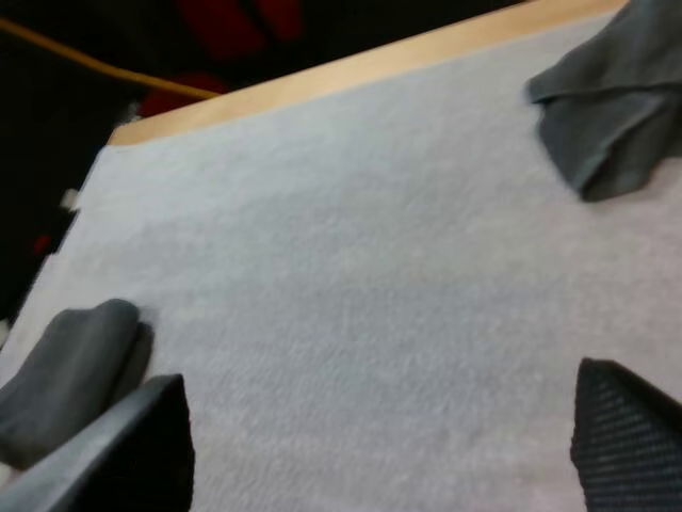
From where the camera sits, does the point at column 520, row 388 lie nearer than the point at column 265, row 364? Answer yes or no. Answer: yes
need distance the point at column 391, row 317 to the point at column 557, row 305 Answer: They're about 13.0 cm apart.
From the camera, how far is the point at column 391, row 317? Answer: 51.8 cm.
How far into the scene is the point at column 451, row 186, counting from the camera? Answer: I'd say 56.0 cm.
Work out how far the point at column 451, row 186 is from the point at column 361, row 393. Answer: The distance is about 19.5 cm.
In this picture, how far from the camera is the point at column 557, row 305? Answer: Close to 45.0 cm.
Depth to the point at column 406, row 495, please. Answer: 43.1 cm.
